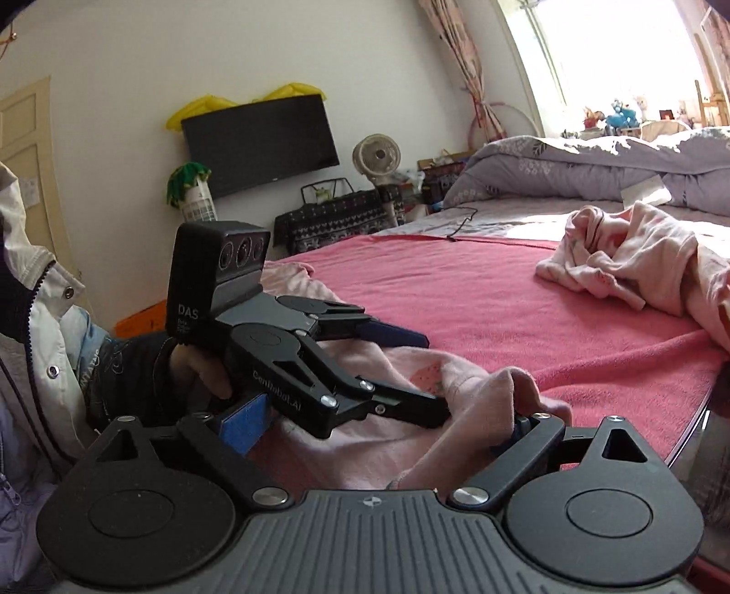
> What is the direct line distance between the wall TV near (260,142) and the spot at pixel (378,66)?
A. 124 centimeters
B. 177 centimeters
A
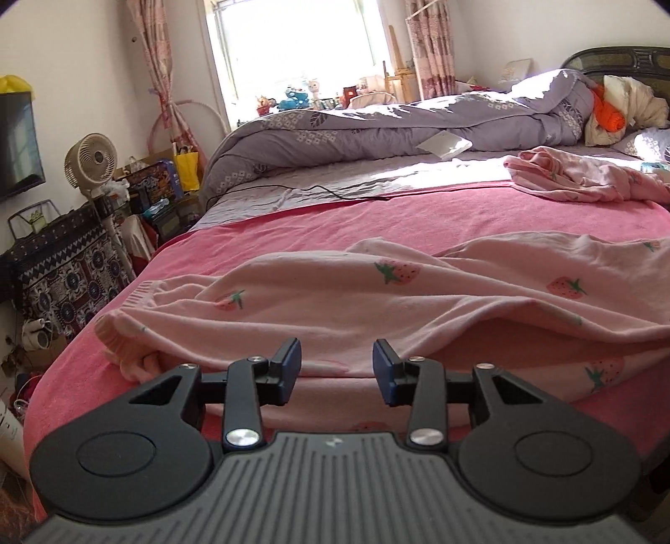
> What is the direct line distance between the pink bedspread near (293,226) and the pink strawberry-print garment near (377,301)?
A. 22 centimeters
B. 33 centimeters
B
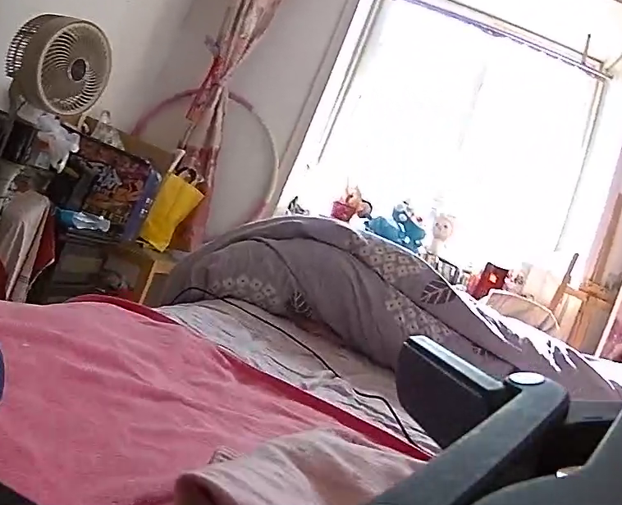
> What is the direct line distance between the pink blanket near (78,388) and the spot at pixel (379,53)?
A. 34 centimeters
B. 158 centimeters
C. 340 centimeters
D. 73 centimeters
C
